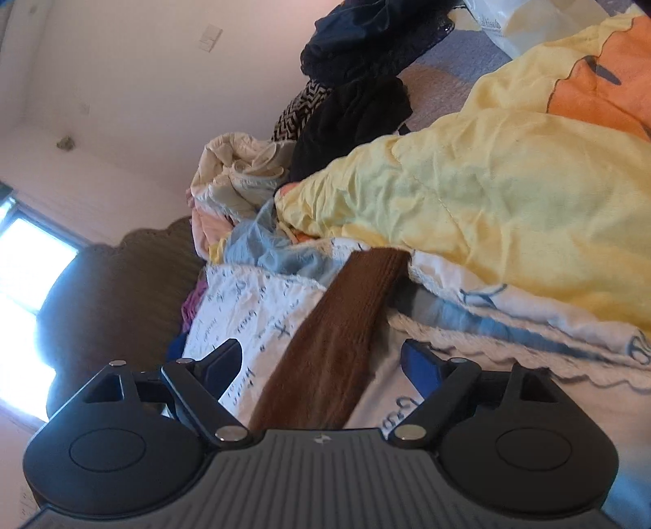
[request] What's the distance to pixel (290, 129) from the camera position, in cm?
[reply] Close to 58.8 centimeters.
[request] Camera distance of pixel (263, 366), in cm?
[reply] 21.0 centimeters, roughly.
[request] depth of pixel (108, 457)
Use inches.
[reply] That's 1.6 inches.
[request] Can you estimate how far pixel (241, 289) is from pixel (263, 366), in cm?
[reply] 17.9 centimeters or so.
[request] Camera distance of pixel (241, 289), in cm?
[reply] Maybe 37.2 centimeters.
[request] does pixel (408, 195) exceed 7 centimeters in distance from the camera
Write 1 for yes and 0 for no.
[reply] 1
